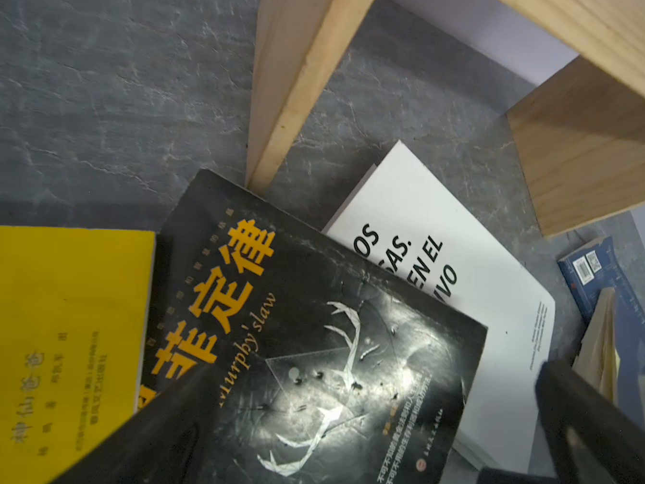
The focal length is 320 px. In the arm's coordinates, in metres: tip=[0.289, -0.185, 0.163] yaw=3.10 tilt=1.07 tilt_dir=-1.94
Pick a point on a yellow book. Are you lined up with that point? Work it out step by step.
Yellow book: at (18, 353)
Where the gripper would land, going straight down: (261, 390)
Offset right in the image ~ -0.112 m
Offset up in the image ~ 0.014 m
Image right, in the arm's axes = (cos(yaw), sin(yaw)) = (cos(3.10), sin(3.10)) = (-0.999, 0.042)
Image up, in the arm's axes = (-sin(yaw), cos(yaw)) = (-0.042, -0.999)
Move = offset right * image right + offset up * image up = -0.112 * (-0.999, 0.042) + 0.014 * (-0.042, -0.999) = (0.111, -0.019) m
Goal = tip + move = (0.289, -0.185) + (0.111, -0.019) = (0.400, -0.204) m
Length of the move = sqrt(0.111**2 + (-0.019)**2) = 0.113 m
Lined up (within 0.02 m)? 0.113 >= 0.02, so no
